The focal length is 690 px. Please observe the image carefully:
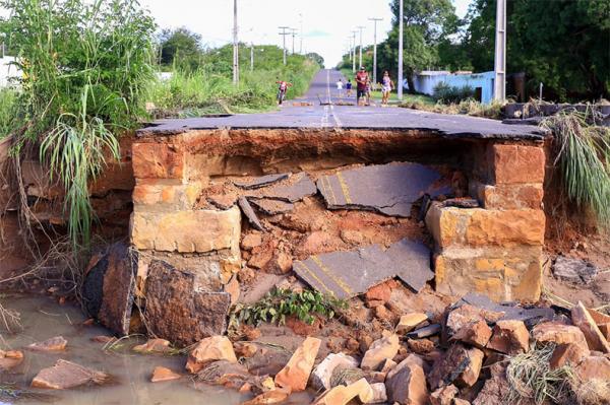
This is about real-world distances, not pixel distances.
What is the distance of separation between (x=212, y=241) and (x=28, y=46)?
225cm

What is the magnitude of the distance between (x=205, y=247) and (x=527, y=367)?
2.58m

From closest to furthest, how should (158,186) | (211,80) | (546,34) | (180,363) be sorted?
1. (180,363)
2. (158,186)
3. (211,80)
4. (546,34)

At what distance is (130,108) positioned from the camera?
5.95 metres

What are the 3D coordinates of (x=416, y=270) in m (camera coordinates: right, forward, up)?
(0.84, 5.25, -0.52)

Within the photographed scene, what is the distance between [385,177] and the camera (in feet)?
18.7

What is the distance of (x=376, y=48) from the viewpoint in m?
54.3

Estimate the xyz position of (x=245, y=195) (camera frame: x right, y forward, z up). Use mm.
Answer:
(-489, 5707, 59)

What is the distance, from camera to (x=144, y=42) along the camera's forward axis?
6051mm

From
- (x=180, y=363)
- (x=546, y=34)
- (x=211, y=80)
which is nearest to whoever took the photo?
(x=180, y=363)

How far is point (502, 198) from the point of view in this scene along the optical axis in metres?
5.15

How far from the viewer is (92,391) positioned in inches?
162

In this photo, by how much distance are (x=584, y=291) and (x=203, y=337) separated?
9.82ft

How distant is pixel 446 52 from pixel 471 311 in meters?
36.6

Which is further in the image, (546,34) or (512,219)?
(546,34)

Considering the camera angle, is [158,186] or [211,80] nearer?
[158,186]

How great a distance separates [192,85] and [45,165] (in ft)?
14.5

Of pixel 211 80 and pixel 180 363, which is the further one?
pixel 211 80

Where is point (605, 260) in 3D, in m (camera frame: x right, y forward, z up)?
(2.49, 5.76, -0.48)

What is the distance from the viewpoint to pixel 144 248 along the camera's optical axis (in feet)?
17.5

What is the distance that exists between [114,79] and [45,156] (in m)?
0.88

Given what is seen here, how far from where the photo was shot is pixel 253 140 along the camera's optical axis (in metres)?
5.72

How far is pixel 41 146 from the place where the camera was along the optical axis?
560 cm
